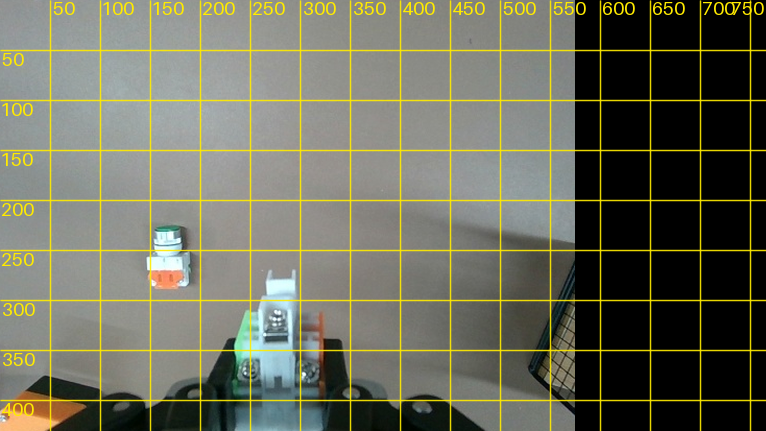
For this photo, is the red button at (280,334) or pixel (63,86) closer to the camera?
the red button at (280,334)
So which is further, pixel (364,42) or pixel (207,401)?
pixel (364,42)
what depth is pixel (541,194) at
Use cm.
41.7cm
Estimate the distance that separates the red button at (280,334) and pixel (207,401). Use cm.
2.9cm
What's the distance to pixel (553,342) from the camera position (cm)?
43.0cm
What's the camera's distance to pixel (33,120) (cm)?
43.0cm
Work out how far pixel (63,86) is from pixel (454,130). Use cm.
40.4cm
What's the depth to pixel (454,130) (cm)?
41.2cm
